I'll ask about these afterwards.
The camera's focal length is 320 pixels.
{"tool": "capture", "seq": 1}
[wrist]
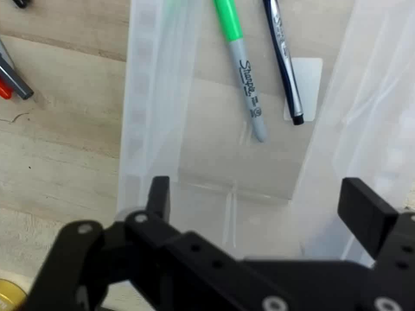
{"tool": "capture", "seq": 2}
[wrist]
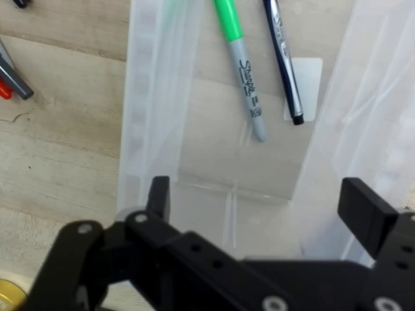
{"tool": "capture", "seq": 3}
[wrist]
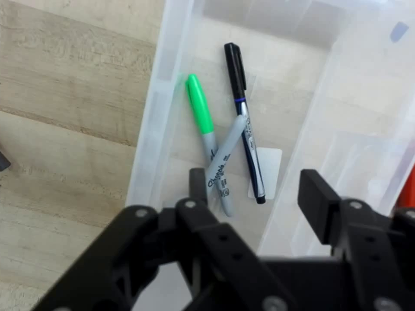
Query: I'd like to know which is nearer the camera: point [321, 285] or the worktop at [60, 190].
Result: point [321, 285]
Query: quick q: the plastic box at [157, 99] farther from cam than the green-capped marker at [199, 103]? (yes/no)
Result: no
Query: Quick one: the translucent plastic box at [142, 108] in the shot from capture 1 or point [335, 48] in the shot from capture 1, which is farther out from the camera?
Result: point [335, 48] in the shot from capture 1
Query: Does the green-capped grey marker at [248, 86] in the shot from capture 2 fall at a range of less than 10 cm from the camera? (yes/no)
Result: no
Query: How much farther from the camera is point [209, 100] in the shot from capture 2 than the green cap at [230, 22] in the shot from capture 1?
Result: 3.7 cm
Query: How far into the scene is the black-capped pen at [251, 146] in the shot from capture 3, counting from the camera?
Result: 27.9 cm
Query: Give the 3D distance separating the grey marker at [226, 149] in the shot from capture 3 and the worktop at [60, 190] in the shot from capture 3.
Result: 16.5 cm
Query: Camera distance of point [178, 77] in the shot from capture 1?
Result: 26.8 cm
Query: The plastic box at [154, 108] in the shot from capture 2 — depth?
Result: 16.1 cm
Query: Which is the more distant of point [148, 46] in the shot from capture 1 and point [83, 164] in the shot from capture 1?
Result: point [83, 164] in the shot from capture 1
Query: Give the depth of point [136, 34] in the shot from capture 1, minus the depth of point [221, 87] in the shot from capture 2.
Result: -12.1 cm
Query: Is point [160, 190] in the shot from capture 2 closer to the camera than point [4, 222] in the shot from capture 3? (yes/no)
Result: yes
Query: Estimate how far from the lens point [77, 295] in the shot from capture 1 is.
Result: 7.9 cm
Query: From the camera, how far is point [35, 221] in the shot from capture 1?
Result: 34.4 cm
